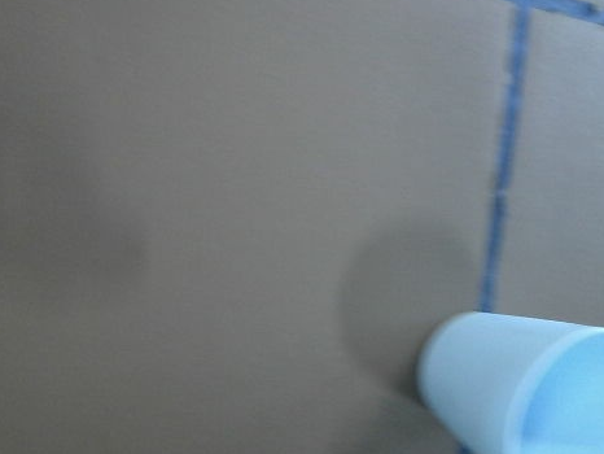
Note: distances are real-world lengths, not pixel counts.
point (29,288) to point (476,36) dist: 233 millimetres
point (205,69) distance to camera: 252 millimetres
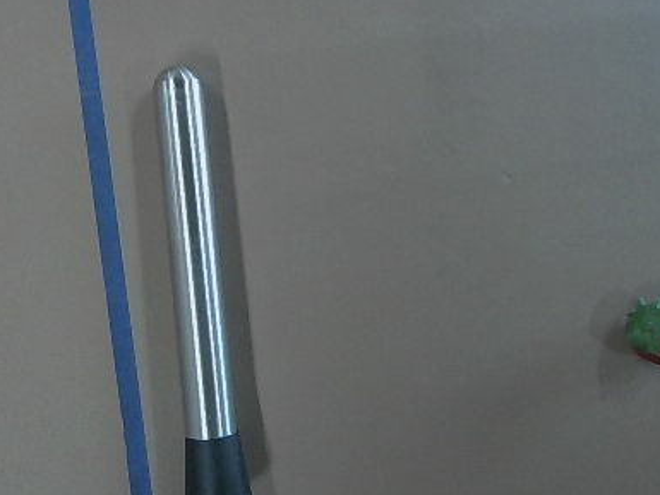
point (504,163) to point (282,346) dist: 150 millimetres
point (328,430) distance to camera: 403 millimetres
